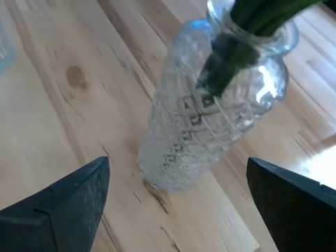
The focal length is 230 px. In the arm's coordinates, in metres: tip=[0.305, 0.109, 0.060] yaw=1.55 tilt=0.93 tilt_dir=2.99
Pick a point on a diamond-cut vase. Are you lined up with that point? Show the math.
Diamond-cut vase: at (213, 105)
Where the gripper would land, going straight down: (154, 202)
Offset right in the picture ≈ 0.008 m
Offset up in the picture ≈ 0.015 m
Picture right, in the arm's axes = (cos(yaw), sin(yaw)) = (cos(1.55), sin(1.55)) = (0.021, 1.000)
Picture up, in the arm's axes = (-sin(yaw), cos(yaw)) = (-1.000, 0.021)
Move = offset right × picture right + offset up × picture up = 0.008 × (0.021, 1.000) + 0.015 × (-1.000, 0.021) = (-0.015, 0.008) m
New position = tip + move = (0.305, 0.109) + (-0.015, 0.008) = (0.290, 0.117) m
Distance to move = √((-0.015)² + 0.008²) = 0.017 m
Lined up (within 0.02 m)? 0.017 < 0.02, so yes
